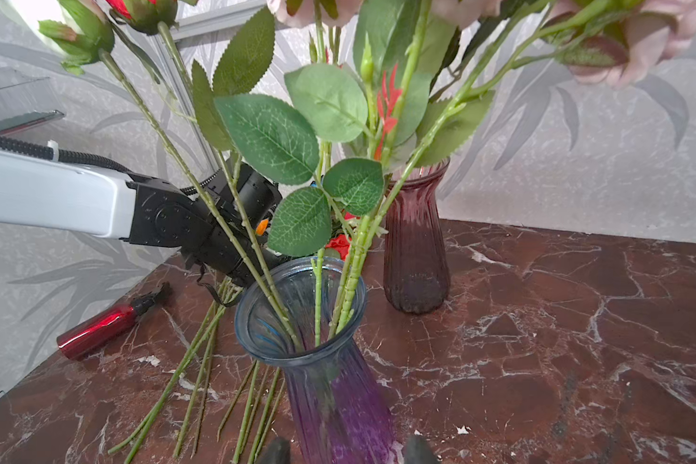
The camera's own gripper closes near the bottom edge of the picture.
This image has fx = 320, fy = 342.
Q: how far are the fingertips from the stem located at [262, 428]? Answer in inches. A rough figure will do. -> 14 inches
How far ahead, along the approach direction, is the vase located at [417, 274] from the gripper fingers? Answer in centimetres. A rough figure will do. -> 34 centimetres
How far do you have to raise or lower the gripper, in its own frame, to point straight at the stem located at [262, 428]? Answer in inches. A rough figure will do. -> down 11 inches
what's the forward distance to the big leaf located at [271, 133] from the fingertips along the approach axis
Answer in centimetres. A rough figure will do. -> 11 centimetres
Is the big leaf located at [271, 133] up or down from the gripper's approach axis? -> up
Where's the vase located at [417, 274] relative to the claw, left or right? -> right
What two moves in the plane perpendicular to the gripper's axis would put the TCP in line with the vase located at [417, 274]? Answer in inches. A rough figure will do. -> right 4 inches, down 5 inches
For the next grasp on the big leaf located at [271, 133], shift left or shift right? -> left
